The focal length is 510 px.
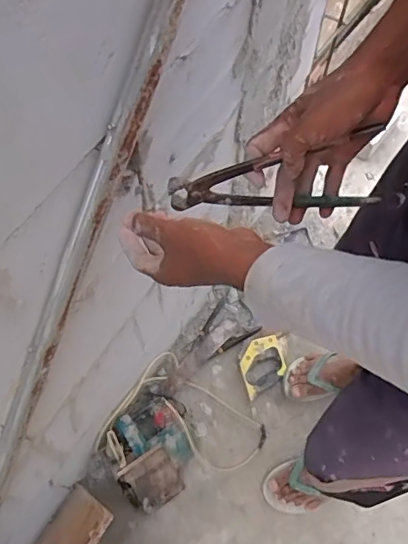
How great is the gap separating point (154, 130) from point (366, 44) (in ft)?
0.874

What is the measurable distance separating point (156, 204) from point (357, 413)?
385 mm

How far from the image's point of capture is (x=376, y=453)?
0.591 m

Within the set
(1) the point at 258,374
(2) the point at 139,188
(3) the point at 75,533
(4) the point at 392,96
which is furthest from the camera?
(1) the point at 258,374

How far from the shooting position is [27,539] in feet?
3.291

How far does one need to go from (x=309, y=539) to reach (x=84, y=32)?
1.089 meters

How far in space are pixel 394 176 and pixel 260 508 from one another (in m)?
0.822

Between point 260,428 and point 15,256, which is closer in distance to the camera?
point 15,256

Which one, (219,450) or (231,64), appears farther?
(219,450)

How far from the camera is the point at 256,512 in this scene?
113.0cm

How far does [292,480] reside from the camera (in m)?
1.101

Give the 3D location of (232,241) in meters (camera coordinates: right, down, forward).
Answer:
(0.025, -0.027, 0.450)

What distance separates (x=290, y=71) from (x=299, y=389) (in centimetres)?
70.9

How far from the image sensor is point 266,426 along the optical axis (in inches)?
46.67

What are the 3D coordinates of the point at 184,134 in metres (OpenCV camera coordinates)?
(-0.026, -0.183, 0.689)

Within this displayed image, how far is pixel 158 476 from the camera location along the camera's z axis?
1.069 m

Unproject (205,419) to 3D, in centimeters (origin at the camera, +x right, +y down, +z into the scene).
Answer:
(0.3, 35.1, 120.9)

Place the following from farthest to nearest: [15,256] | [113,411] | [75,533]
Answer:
[113,411], [75,533], [15,256]

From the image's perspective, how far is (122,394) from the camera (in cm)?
108.3

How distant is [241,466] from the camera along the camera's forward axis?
45.55 inches

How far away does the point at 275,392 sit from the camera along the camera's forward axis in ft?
4.086

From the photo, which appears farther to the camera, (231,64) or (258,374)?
(258,374)

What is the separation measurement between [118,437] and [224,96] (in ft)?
2.564
